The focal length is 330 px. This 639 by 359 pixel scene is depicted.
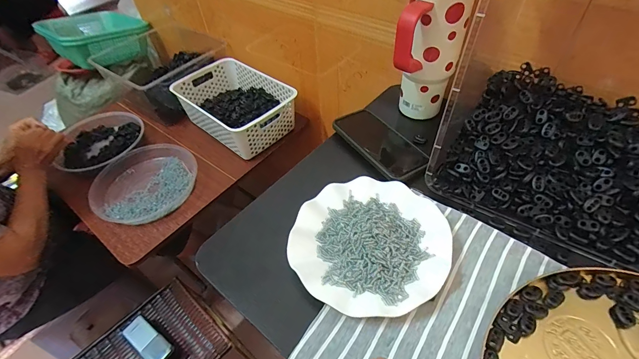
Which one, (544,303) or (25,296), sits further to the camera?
(25,296)

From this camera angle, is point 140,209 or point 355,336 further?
point 140,209

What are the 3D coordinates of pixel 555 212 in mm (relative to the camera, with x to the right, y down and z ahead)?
(283, 40, 391)

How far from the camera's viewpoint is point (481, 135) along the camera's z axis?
0.438 m

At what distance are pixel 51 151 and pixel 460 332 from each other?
3.022ft

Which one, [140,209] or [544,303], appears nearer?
[544,303]

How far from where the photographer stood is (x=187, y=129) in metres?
0.931

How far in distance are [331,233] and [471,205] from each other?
191 millimetres

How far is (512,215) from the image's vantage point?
0.416m

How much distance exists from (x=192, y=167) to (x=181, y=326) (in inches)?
14.95

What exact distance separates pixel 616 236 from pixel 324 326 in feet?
1.136

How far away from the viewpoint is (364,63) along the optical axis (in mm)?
695

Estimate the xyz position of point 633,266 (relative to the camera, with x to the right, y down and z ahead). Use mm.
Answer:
(347, 96, 360)

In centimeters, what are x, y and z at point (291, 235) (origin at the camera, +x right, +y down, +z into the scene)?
(-3.4, 6.8, 39.9)

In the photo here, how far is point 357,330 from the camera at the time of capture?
0.340m

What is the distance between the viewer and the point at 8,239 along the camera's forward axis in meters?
0.631

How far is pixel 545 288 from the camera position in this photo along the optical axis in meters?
0.354

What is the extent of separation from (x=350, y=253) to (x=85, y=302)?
0.846 metres

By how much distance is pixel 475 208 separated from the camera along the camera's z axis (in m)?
0.431

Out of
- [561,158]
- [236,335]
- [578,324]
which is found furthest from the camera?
[236,335]

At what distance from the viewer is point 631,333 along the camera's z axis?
1.040ft

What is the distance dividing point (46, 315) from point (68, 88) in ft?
2.693

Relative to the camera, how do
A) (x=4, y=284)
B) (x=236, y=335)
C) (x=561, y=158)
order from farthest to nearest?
(x=236, y=335), (x=4, y=284), (x=561, y=158)
